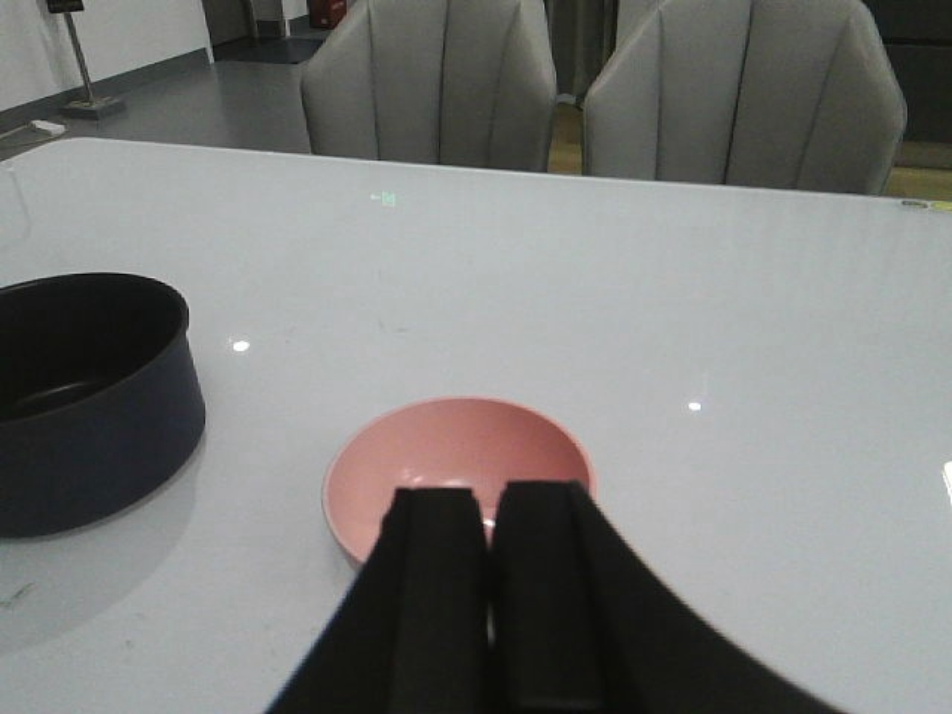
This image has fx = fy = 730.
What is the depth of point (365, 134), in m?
1.395
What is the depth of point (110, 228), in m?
0.794
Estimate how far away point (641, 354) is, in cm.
56.2
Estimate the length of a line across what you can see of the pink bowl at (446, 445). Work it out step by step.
Real size ≈ 13.3 cm
Opposite edges: (323, 498), (573, 438)
Apparent size = √((573 − 323)² + (498 − 438)²) = 257 px
